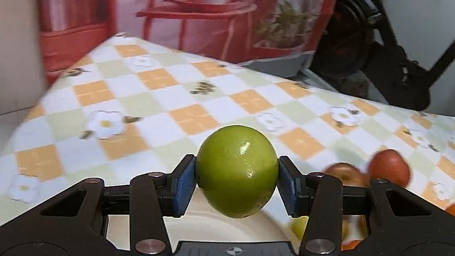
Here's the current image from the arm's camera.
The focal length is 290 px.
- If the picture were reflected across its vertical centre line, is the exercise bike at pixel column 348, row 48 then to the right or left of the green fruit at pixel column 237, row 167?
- Left.
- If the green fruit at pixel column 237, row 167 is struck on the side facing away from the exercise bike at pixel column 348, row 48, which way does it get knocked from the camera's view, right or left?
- Right.
